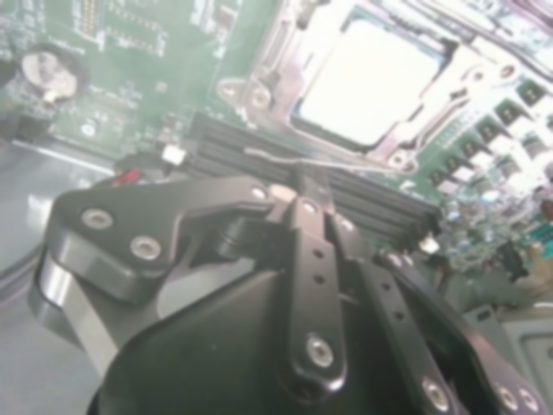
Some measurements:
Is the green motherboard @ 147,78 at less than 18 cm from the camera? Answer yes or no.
Yes
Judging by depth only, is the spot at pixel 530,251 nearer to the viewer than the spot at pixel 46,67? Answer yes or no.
No
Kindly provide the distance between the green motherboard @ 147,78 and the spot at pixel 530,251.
23.9 cm
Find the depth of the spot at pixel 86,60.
13.4 cm
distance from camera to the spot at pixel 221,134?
15.4 cm
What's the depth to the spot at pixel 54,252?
7.0 cm
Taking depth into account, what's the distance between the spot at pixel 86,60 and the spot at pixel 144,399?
13.3 cm
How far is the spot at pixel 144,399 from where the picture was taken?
5.0 cm
